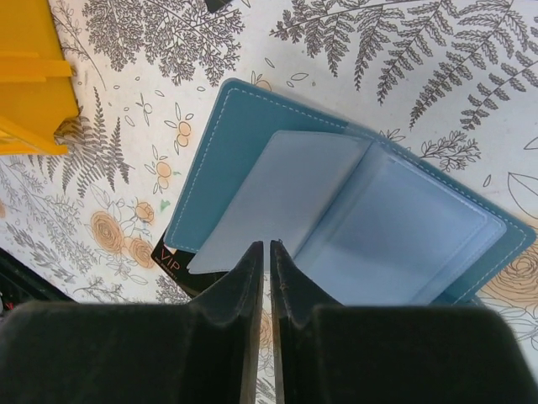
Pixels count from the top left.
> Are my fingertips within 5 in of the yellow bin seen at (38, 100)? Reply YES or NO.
NO
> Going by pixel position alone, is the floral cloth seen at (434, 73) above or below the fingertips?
above
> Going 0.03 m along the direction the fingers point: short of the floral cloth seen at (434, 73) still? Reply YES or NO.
YES
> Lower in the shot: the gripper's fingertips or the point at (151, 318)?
the point at (151, 318)
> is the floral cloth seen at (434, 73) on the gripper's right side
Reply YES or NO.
YES
